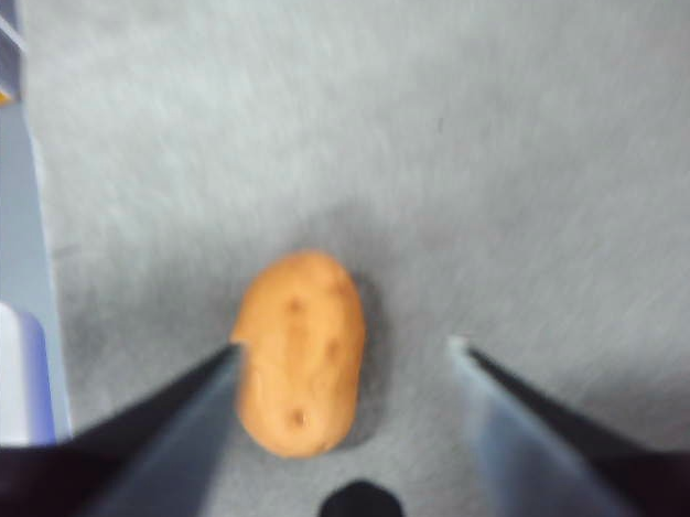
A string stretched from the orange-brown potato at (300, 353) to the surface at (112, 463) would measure 14 centimeters.
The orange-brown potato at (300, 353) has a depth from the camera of 21 centimeters.
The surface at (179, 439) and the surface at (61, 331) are 24 centimeters apart.
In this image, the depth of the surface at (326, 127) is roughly 31 centimeters.
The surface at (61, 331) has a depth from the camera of 29 centimeters.
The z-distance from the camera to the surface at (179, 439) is 8 centimeters.
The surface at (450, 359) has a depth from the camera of 12 centimeters.
